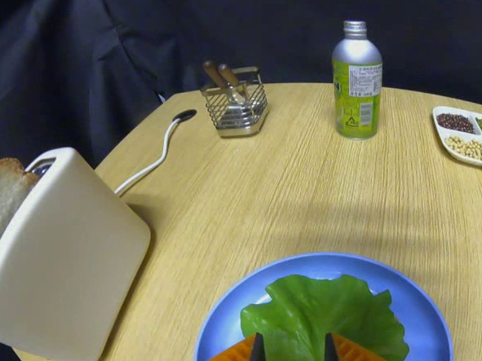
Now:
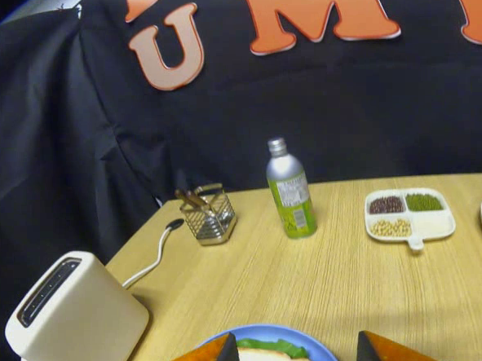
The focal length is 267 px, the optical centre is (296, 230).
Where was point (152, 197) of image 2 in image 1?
[155, 94]
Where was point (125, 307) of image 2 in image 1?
[117, 225]
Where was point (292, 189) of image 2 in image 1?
[368, 77]
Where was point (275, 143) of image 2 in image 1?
[353, 23]
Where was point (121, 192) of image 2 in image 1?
[119, 92]
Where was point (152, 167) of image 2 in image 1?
[158, 64]
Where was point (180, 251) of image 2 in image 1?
[193, 145]
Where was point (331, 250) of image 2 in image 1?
[399, 158]
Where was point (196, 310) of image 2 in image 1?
[219, 225]
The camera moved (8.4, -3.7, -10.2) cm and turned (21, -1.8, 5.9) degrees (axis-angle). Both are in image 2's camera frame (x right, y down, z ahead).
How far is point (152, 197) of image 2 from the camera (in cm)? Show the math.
In image 1: (155, 94)
Lens distortion: too large to triangulate
Depth by eye ≈ 102.0 cm
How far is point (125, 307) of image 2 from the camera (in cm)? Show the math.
In image 1: (117, 225)
Lens distortion: too large to triangulate
Depth by eye ≈ 32.7 cm
